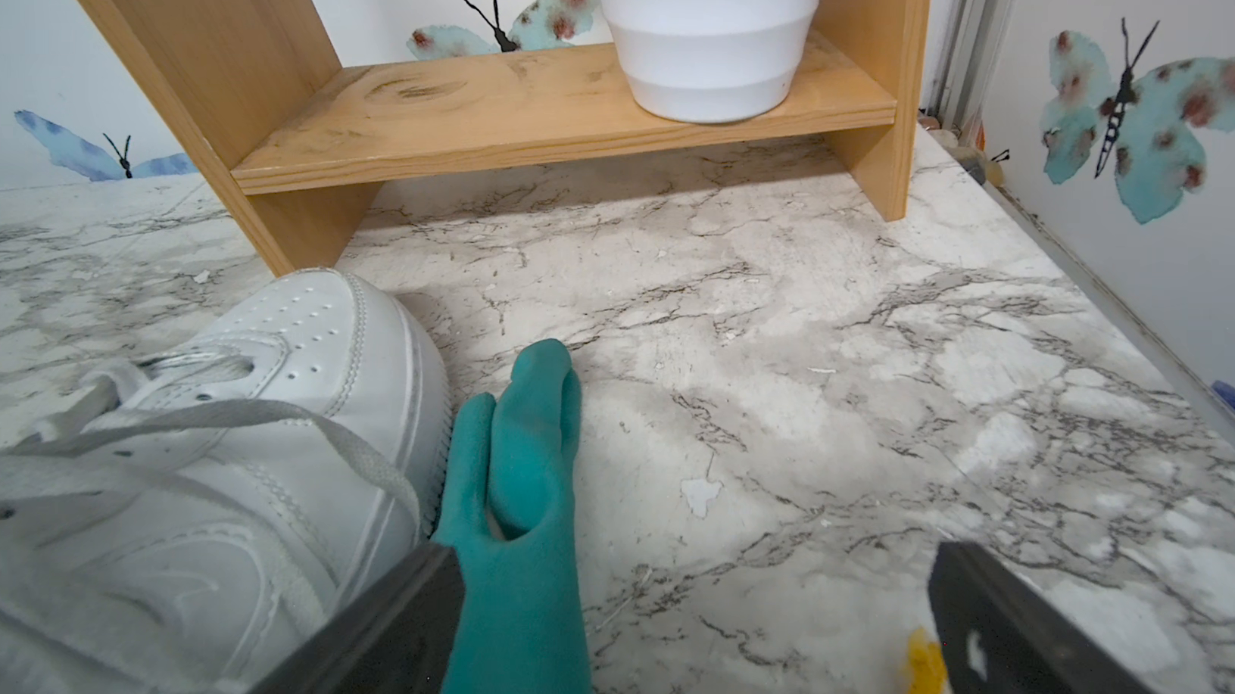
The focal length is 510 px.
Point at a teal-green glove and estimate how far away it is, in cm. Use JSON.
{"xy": [515, 685], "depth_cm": 12.7}
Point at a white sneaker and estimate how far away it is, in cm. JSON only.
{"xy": [172, 533], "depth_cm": 11.3}
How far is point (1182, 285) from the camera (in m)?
0.291
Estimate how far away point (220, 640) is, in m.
0.107
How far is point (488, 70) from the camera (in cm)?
34.1
